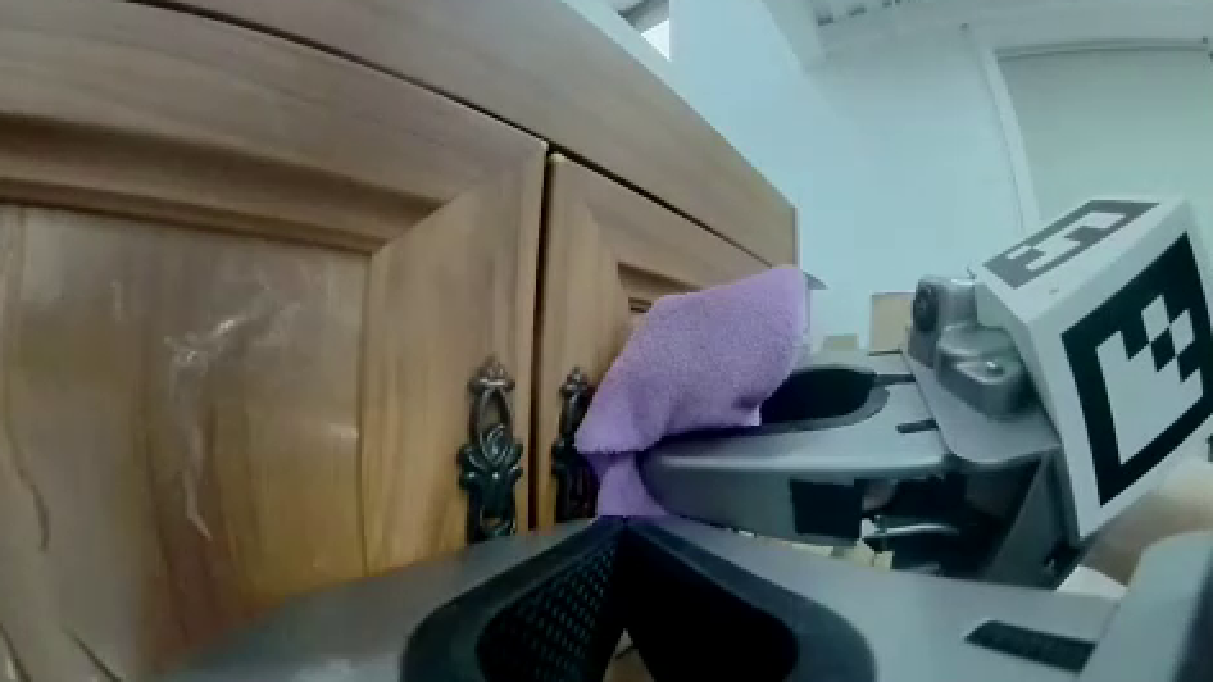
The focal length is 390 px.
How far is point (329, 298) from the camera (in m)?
0.088
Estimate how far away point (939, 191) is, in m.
1.704
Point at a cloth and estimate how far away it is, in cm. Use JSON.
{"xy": [701, 365], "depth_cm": 12.5}
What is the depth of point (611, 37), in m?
0.161
